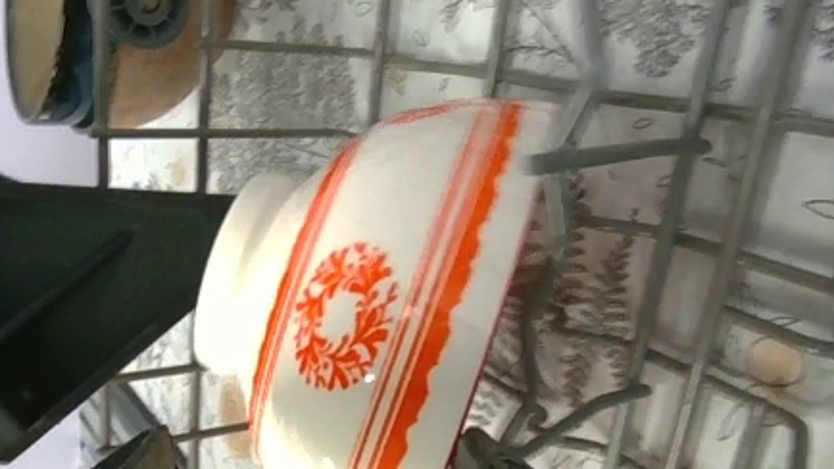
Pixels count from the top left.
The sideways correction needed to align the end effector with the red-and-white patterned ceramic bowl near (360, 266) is 9 millimetres to the right.
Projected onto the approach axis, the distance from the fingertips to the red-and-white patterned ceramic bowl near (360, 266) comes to 25 millimetres.
